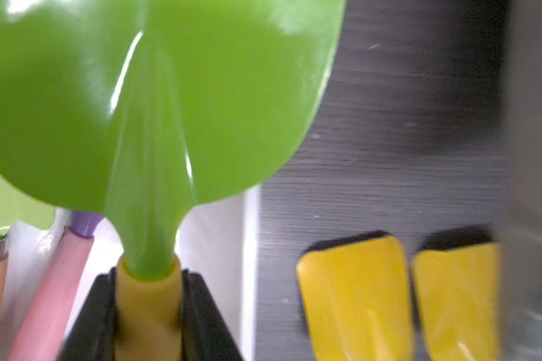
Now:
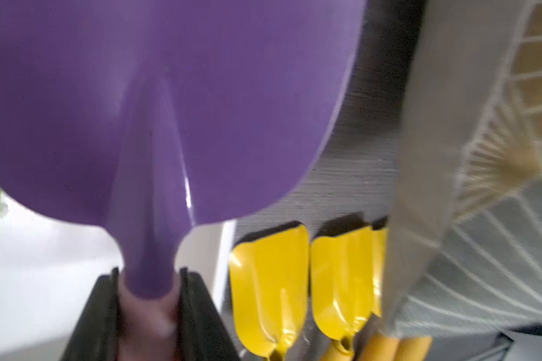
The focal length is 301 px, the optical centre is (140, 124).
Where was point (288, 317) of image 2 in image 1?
[383, 347]
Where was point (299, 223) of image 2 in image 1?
[386, 233]
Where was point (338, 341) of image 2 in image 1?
out of view
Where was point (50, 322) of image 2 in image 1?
hidden
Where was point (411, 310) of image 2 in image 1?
[539, 332]
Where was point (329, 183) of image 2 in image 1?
[422, 185]
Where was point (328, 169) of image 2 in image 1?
[418, 169]
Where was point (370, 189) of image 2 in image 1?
[491, 193]
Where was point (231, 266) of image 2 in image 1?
[301, 280]
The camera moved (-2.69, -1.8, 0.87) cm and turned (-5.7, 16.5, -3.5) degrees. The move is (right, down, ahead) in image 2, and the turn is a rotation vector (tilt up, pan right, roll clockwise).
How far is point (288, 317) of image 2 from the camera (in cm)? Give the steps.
Match in image 1: (383, 347)
Lens distortion: small, but non-square pixels can throw off triangulation
Estimated depth ~ 21.8 cm
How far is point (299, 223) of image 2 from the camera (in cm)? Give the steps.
Match in image 1: (386, 233)
Lens distortion: small, but non-square pixels can throw off triangulation
Estimated depth ~ 22.5 cm
